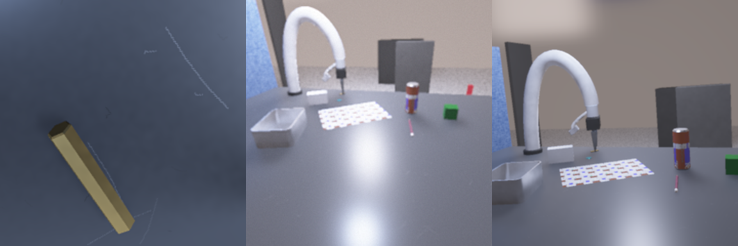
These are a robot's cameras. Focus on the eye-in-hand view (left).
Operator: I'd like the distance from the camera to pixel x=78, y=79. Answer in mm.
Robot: ~103 mm.
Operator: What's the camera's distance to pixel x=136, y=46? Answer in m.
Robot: ~0.098 m.
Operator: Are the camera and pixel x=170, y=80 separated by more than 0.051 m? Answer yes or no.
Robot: Yes.
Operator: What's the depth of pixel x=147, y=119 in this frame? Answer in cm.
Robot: ~10.9 cm.
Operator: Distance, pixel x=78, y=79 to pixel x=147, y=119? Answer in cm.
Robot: ~2.0 cm.
